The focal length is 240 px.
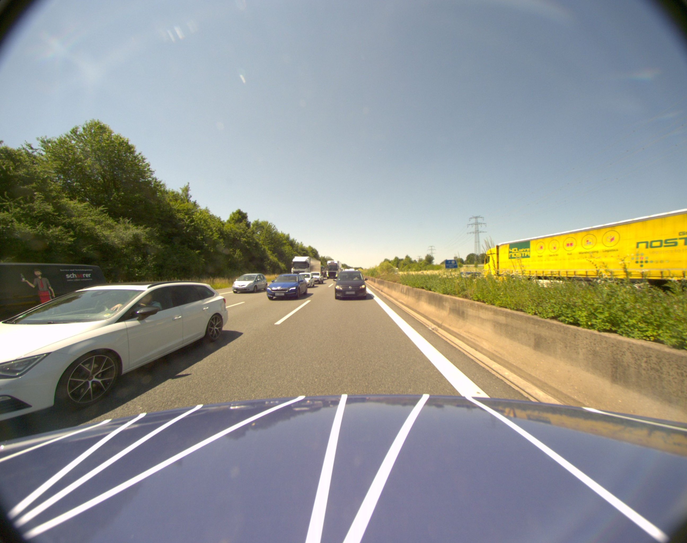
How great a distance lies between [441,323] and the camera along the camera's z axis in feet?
21.4

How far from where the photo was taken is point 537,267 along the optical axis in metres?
17.7

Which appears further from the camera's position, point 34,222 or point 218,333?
point 34,222

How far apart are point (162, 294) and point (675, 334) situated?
6684 mm

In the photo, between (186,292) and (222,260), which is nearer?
(186,292)

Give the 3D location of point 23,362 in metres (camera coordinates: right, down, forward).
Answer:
(-3.35, 0.92, 2.51)

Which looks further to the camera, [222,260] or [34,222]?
[222,260]

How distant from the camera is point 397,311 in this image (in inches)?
385

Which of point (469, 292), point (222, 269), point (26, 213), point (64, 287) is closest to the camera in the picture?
point (469, 292)

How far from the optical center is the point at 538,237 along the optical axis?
17606mm

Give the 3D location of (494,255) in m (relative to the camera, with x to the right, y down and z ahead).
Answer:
(3.90, -0.48, 6.29)

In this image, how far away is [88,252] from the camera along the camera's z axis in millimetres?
15005

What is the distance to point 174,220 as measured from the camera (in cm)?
2562

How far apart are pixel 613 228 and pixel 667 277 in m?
3.34

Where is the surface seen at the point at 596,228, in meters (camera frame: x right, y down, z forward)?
(14.10, -2.52, 13.51)

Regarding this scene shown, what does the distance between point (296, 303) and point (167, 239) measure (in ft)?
63.5

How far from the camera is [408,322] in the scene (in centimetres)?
766

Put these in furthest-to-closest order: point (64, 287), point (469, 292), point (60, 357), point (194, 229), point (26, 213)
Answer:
point (194, 229) > point (26, 213) > point (64, 287) > point (469, 292) > point (60, 357)

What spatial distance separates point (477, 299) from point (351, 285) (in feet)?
28.7

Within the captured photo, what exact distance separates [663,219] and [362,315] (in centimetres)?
1401

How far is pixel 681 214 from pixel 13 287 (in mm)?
22527

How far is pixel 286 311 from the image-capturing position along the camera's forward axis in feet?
34.2

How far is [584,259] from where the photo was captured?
14.3 metres
